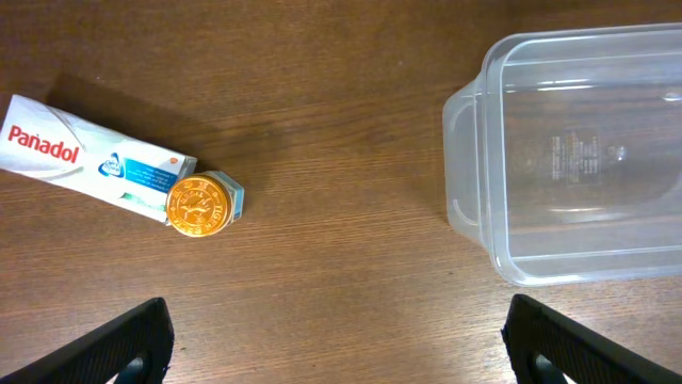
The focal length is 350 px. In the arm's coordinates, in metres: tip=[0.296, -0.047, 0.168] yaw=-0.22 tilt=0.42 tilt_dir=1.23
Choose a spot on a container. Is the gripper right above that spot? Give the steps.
Container: pixel (562, 123)
Spot straight below the gripper: (329, 226)
Error right in the picture ~ 0.189 m
Error up in the picture ~ 0.084 m
Picture right, in the arm's axes = (cos(yaw), sin(yaw)) = (cos(-0.22), sin(-0.22)) = (0.976, -0.218)
Picture up, in the arm's axes = (-sin(yaw), cos(yaw)) = (0.218, 0.976)
Move = error right * picture right + error up * picture up = 0.189 * (0.976, -0.218) + 0.084 * (0.218, 0.976) = (0.203, 0.041) m
New position = tip + move = (0.296, -0.047) + (0.203, 0.041) = (0.499, -0.006) m
Length of the move = sqrt(0.203**2 + 0.041**2) = 0.207 m
Lined up (within 0.02 m)? 0.207 >= 0.02, so no
